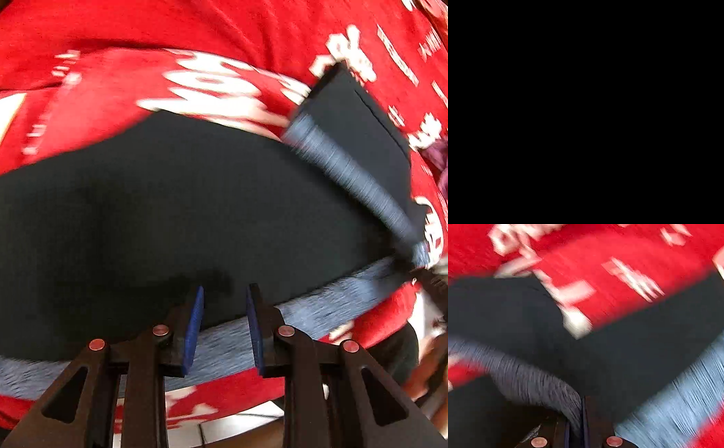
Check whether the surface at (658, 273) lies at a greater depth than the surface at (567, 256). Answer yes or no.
No.
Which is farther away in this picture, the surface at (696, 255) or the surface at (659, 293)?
The surface at (696, 255).
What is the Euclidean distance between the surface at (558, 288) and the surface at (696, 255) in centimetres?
31.5 centimeters.
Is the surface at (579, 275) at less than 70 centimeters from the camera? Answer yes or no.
Yes.
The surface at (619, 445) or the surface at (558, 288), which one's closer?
The surface at (619, 445).
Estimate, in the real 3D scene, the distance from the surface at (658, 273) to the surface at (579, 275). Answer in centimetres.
13.9 centimeters.
